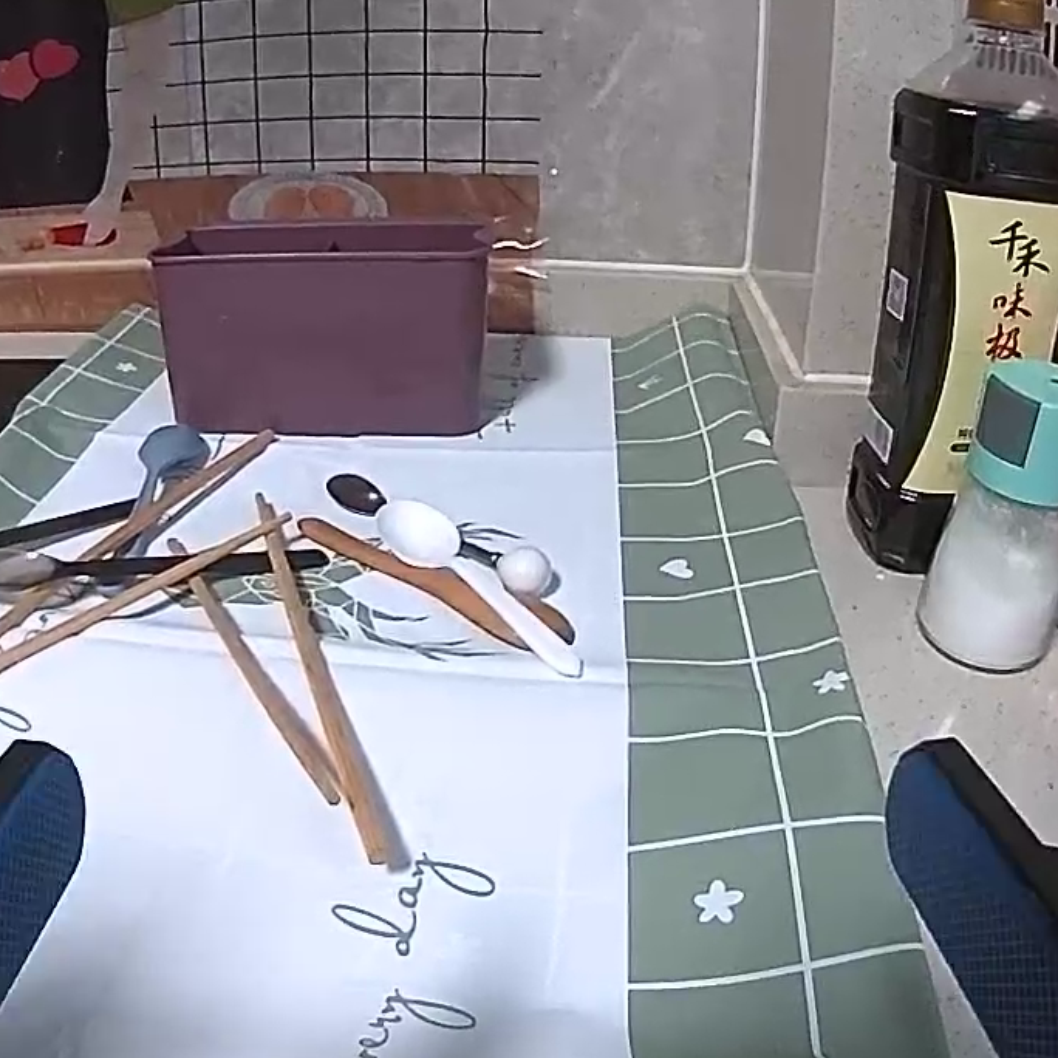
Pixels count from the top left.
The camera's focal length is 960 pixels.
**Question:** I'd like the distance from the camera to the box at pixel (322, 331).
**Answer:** About 50.7cm.

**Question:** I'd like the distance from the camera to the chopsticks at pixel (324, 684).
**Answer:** About 33.1cm.

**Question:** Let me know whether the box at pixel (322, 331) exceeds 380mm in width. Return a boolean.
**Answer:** False

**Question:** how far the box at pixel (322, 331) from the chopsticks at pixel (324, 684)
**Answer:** About 23.4cm.

